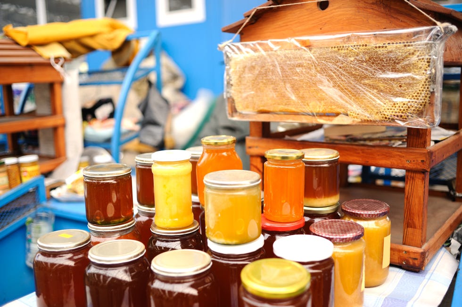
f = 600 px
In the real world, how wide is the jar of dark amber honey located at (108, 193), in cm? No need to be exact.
7 centimeters
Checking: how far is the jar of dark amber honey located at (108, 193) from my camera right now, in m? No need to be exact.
0.93 meters
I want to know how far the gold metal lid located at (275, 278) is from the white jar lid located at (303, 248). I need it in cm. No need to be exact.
10 centimeters
